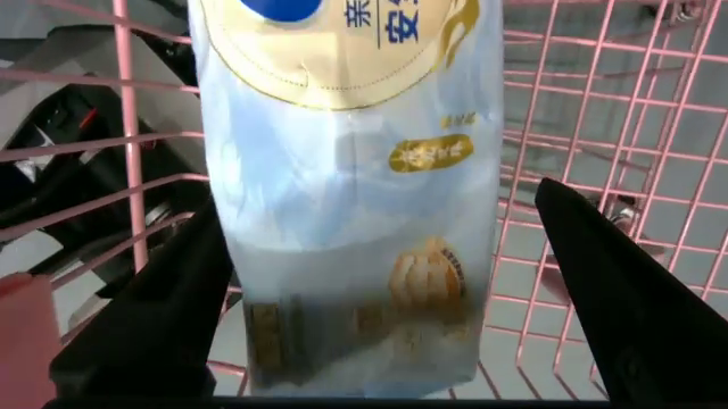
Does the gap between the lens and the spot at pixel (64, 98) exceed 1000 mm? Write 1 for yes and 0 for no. 0
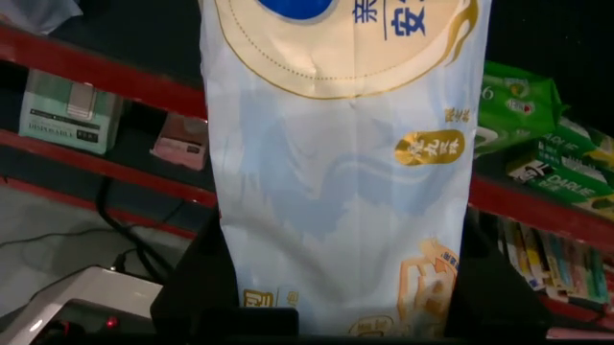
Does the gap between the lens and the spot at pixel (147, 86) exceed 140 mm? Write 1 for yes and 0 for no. 1
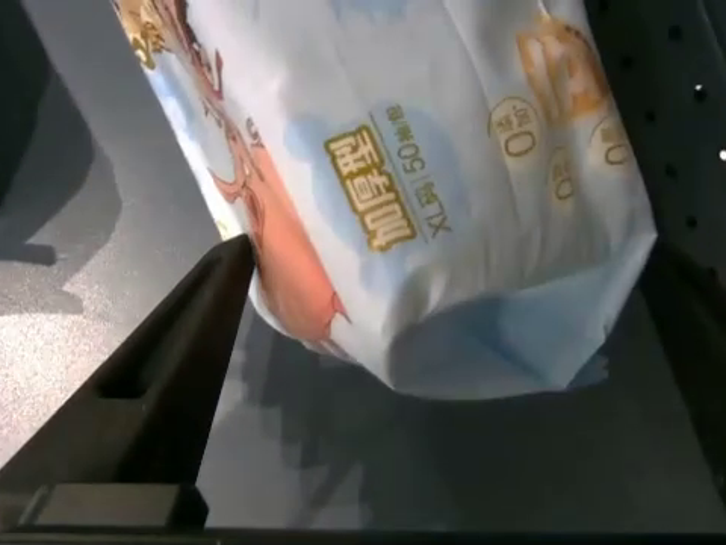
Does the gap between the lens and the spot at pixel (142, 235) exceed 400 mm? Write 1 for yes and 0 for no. 0
